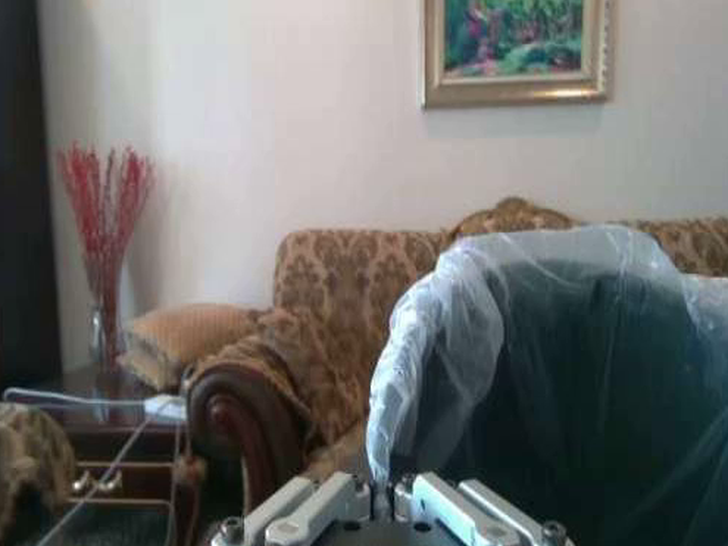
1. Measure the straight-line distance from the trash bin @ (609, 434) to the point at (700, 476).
0.04 meters
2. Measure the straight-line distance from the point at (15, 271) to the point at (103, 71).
0.82 meters
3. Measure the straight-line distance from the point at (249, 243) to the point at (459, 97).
1.10 meters
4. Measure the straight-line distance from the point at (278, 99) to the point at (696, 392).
2.21 meters
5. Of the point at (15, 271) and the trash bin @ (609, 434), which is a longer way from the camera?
the point at (15, 271)
